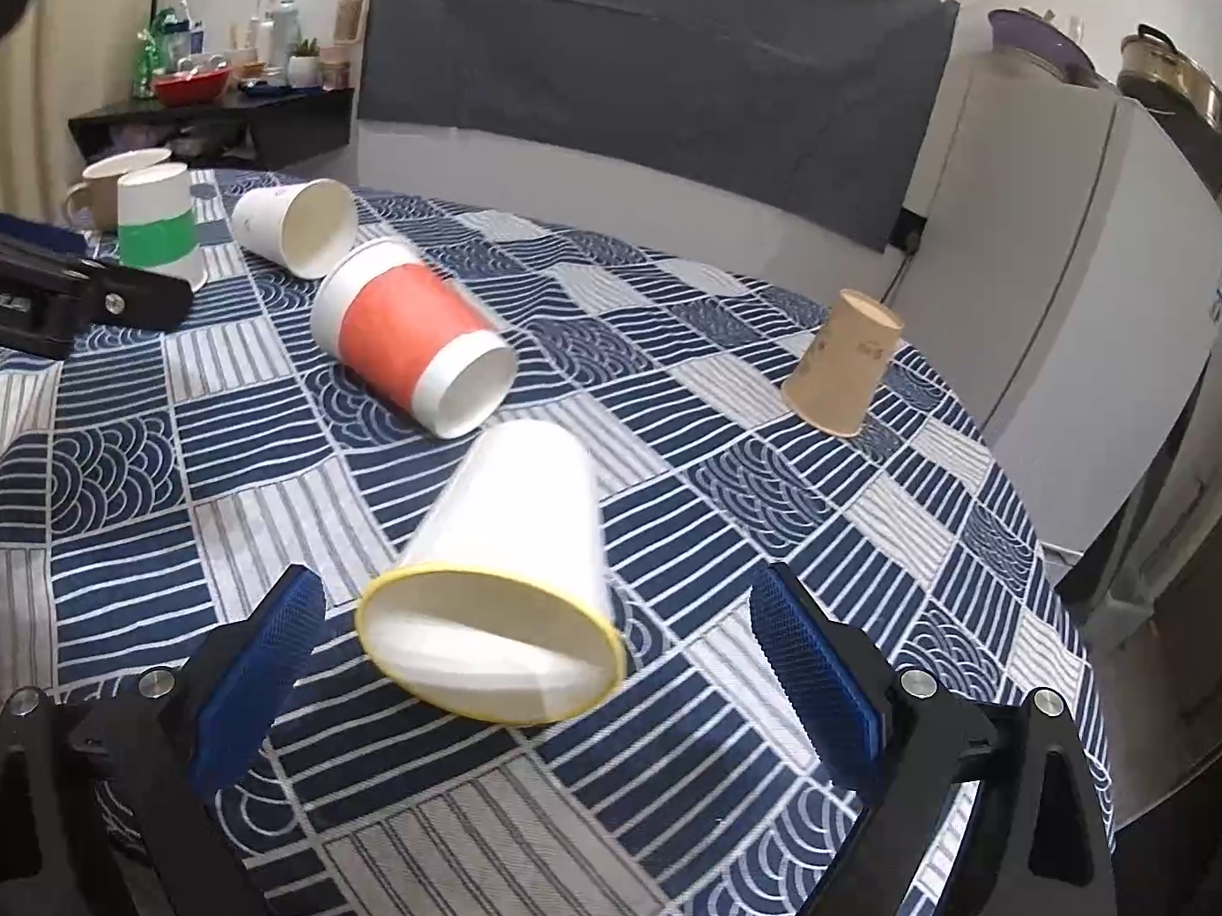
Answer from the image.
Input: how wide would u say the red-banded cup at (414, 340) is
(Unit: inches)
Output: 2.6in
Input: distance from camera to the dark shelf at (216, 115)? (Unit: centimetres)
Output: 76.6cm
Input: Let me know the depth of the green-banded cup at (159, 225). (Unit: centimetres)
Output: 28.5cm
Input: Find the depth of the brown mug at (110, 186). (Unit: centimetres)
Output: 35.7cm
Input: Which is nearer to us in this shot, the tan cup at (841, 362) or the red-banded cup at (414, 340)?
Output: The red-banded cup
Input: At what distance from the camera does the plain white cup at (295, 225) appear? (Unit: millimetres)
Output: 342mm
